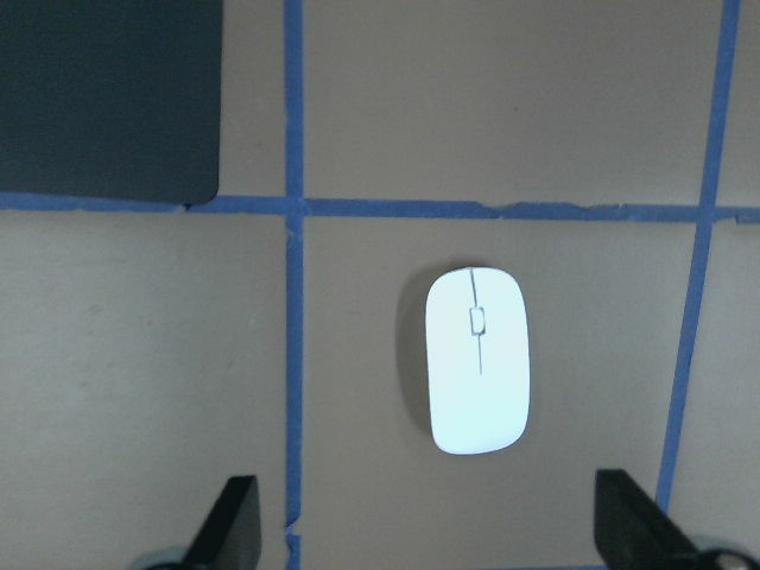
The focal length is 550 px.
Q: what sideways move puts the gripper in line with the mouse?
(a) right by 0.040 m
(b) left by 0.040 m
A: a
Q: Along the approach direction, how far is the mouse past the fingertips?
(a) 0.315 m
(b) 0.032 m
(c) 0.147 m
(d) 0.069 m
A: c
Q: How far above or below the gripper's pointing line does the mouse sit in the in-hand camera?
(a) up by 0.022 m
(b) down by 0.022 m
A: a
